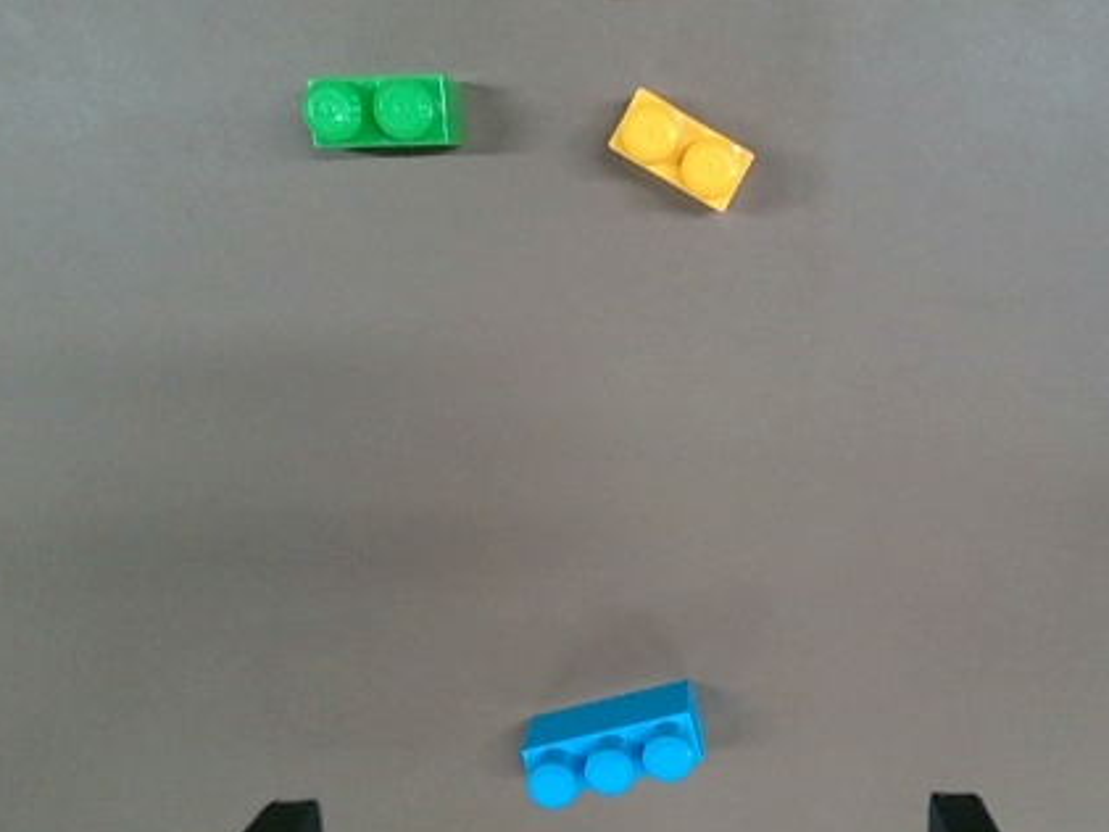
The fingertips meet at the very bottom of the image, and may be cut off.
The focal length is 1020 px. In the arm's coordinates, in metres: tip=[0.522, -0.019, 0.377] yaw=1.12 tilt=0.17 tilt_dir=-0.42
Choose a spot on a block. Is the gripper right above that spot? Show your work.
Block: at (678, 148)
Going straight down, the gripper lands at: (670, 359)
Gap right in the picture ≈ 0.007 m
Gap up in the picture ≈ 0.107 m
Picture right, in the arm's axes = (cos(yaw), sin(yaw)) = (cos(1.12), sin(1.12)) = (0.436, 0.900)
Picture up, in the arm's axes = (-sin(yaw), cos(yaw)) = (-0.900, 0.436)
Move = gap right · picture right + gap up · picture up = 0.007 · (0.436, 0.900) + 0.107 · (-0.900, 0.436) = (-0.093, 0.053) m
Target = tip + move = (0.522, -0.019) + (-0.093, 0.053) = (0.429, 0.034) m
Distance to move = √((-0.093)² + 0.053²) = 0.107 m
Lined up (within 0.02 m)? 0.107 ≥ 0.02, so no
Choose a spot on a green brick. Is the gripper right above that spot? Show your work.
Green brick: at (351, 114)
Going straight down, the gripper lands at: (670, 359)
Gap right in the picture ≈ -0.138 m
Gap up in the picture ≈ 0.124 m
Picture right, in the arm's axes = (cos(yaw), sin(yaw)) = (cos(1.12), sin(1.12)) = (0.436, 0.900)
Picture up, in the arm's axes = (-sin(yaw), cos(yaw)) = (-0.900, 0.436)
Move = gap right · picture right + gap up · picture up = -0.138 · (0.436, 0.900) + 0.124 · (-0.900, 0.436) = (-0.172, -0.070) m
Target = tip + move = (0.522, -0.019) + (-0.172, -0.070) = (0.350, -0.089) m
Distance to move = √((-0.172)² + (-0.070)²) = 0.186 m
Lined up (within 0.02 m)? 0.186 ≥ 0.02, so no
